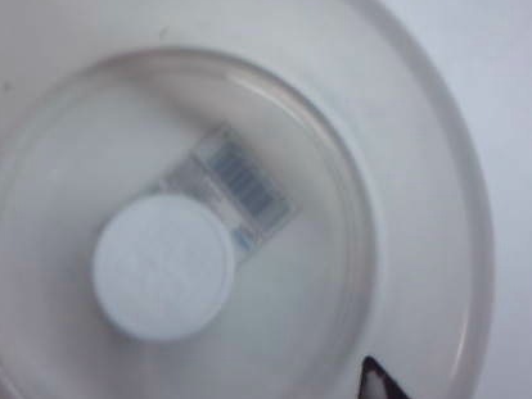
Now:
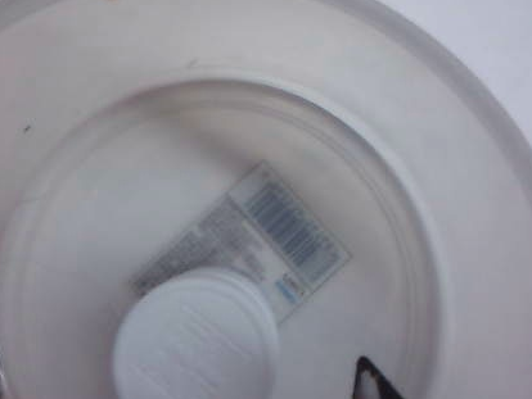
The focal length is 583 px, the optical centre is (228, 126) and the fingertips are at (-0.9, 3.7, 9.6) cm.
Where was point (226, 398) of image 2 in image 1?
[191, 298]
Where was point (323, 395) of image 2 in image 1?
[273, 323]
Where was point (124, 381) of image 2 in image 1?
[101, 281]
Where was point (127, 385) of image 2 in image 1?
[104, 284]
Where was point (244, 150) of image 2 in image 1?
[208, 113]
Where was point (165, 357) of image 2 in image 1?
[138, 262]
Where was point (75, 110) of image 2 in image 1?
[54, 69]
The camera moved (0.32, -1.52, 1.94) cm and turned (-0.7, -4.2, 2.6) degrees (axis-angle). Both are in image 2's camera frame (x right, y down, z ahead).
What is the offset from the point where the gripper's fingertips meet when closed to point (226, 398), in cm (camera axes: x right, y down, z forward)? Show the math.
Same point in image 1: (191, 298)
Lens distortion: small
Without the rotation = (191, 298) rotated by (0.7, 4.2, -2.6) degrees = (241, 291)
Shift in y = 291 - 398 = -107 px
Pixels from centre = 291 - 126 = 165 px
Depth = (focal length * move down - pixels from centre * move ahead) / shift = (583 * (-1.52) - 165 * 1.94) / (-107) = (-886.16 - 320.1) / (-107) = -1206.26 / (-107) = 11.3 cm
Right of the camera = (x - centre x) * depth / focal length = (226 - 228) * 11.3 / 583 = 0.0 cm
Down from the camera = (y - centre y) * depth / focal length = (398 - 126) * 11.3 / 583 = 5.3 cm
Offset = (right, down, depth) - fingertips = (0.0, 5.3, 11.3) - (-0.9, 3.7, 9.6) = (0.9, 1.6, 1.7) cm
If I closed now, would that point be between the fingertips? no
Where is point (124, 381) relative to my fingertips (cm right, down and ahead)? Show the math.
Same point in image 1: (101, 281)
Lens distortion: small
Without the rotation = (101, 281) rotated by (0.7, 4.2, -2.6) degrees = (152, 276)
Shift in y = 276 - 381 = -105 px
Pixels from centre = 276 - 126 = 150 px
Depth = (focal length * move down - pixels from centre * move ahead) / shift = (583 * (-1.52) - 150 * 1.94) / (-105) = (-886.16 - 291) / (-105) = -1177.16 / (-105) = 11.2 cm
Right of the camera = (x - centre x) * depth / focal length = (124 - 228) * 11.2 / 583 = -2.0 cm
Down from the camera = (y - centre y) * depth / focal length = (381 - 126) * 11.2 / 583 = 4.9 cm
Offset = (right, down, depth) - fingertips = (-2.0, 4.9, 11.2) - (-0.9, 3.7, 9.6) = (-1.1, 1.2, 1.6) cm
If I closed now, would that point be between the fingertips? no
